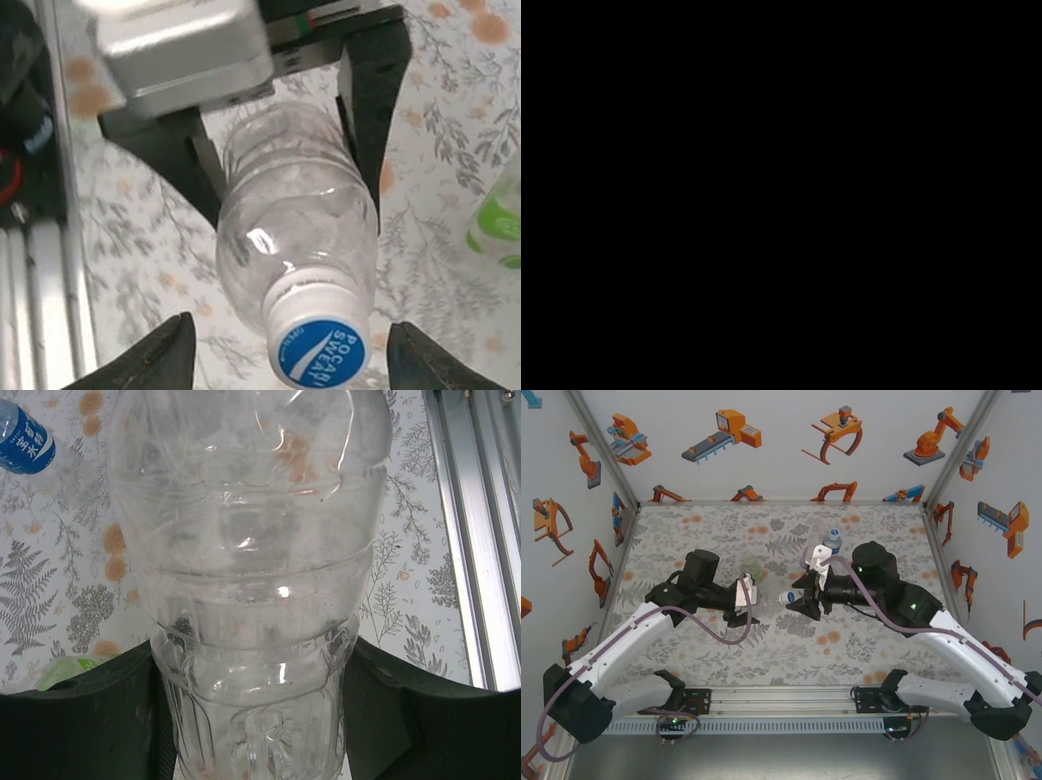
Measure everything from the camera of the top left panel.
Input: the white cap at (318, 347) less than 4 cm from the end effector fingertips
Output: Yes
